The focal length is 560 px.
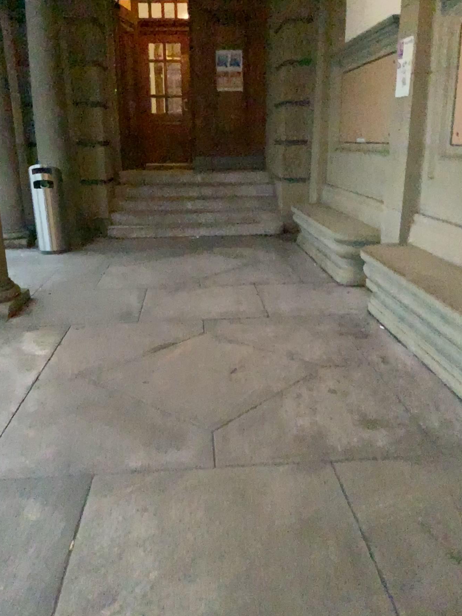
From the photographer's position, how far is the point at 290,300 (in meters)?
4.45

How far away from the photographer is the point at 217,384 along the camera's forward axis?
3066mm

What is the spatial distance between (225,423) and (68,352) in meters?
1.34

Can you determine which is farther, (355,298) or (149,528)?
(355,298)

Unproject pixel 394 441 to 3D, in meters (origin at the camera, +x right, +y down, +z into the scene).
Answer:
(0.72, 0.59, 2.46)

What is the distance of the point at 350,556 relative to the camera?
71.1 inches

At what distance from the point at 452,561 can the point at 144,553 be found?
99 cm

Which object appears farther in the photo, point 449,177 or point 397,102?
point 397,102

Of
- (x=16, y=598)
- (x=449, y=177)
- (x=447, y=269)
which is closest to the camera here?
(x=16, y=598)

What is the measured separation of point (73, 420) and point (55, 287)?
2.40 meters

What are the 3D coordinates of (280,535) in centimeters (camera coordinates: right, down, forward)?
(17, 77, 190)

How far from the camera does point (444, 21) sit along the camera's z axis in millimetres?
3768

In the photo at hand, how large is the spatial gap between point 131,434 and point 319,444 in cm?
86

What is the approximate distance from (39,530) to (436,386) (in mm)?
2084

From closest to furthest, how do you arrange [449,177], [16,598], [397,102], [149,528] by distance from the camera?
1. [16,598]
2. [149,528]
3. [449,177]
4. [397,102]

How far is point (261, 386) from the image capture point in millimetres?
3020

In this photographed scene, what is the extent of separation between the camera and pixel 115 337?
375cm

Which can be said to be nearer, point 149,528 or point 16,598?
point 16,598

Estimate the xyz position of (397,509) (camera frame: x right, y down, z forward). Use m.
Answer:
(0.61, 0.73, 2.03)

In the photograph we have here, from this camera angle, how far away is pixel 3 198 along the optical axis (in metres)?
4.52

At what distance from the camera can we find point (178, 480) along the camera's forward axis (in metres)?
2.22

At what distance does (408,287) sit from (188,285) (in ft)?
6.98

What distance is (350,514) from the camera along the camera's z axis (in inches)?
78.8
